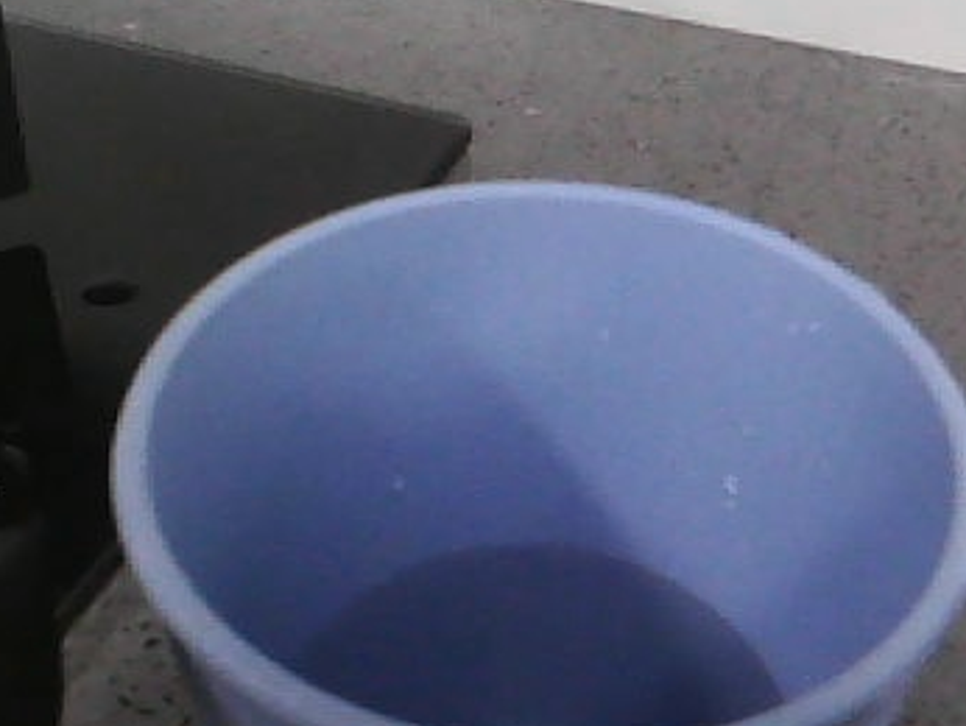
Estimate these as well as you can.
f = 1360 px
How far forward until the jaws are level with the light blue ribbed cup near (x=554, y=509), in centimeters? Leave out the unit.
5.7
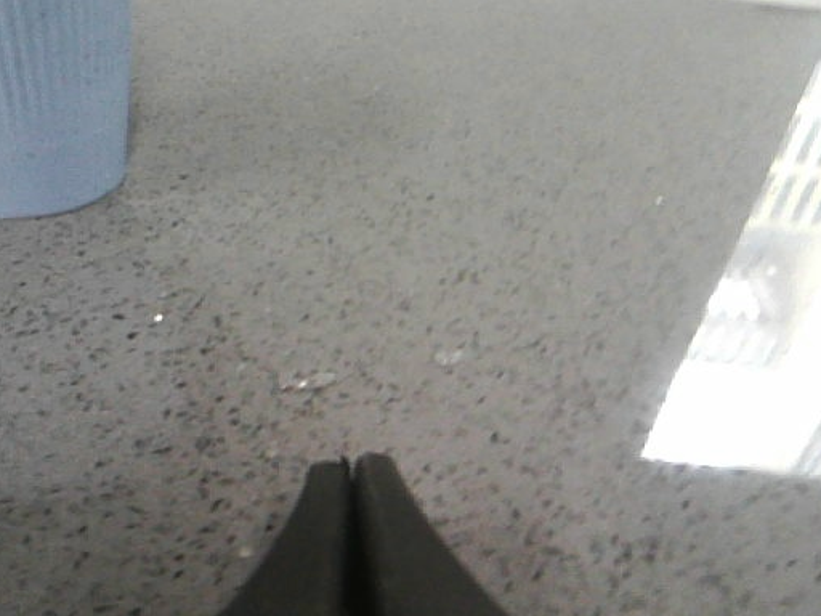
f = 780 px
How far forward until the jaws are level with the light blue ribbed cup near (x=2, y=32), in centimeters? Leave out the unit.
10.9
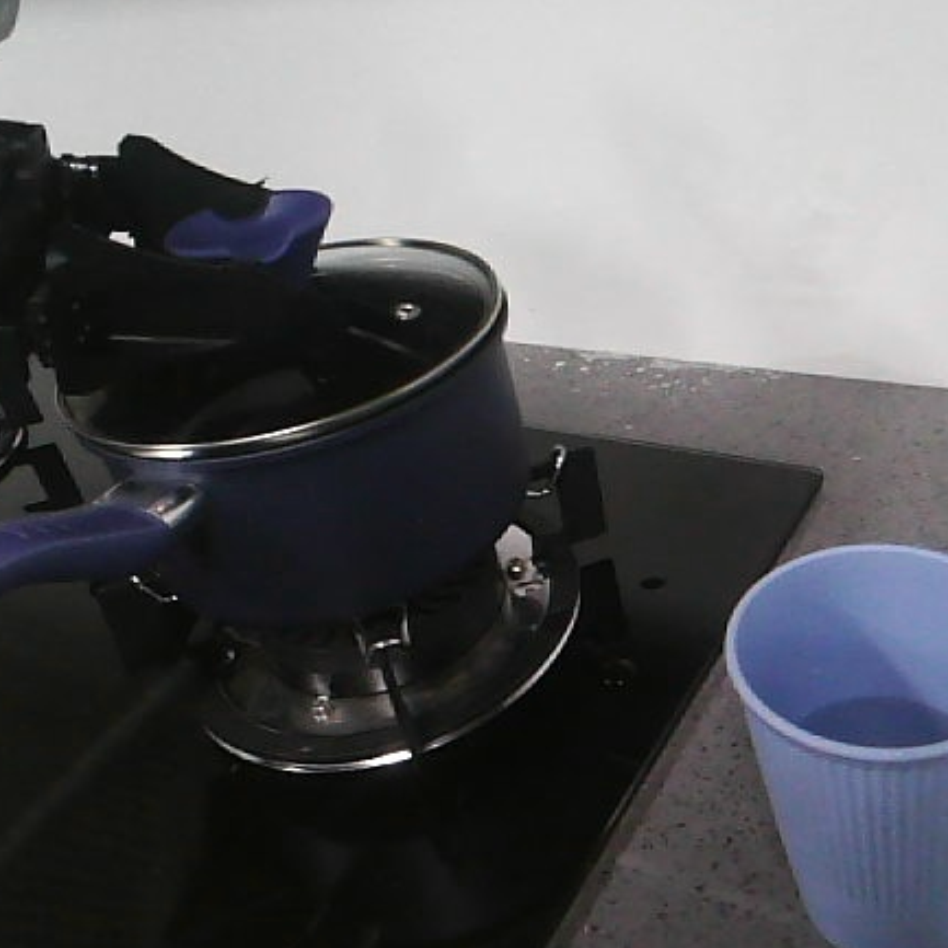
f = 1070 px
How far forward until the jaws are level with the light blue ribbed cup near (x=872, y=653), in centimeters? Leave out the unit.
18.6
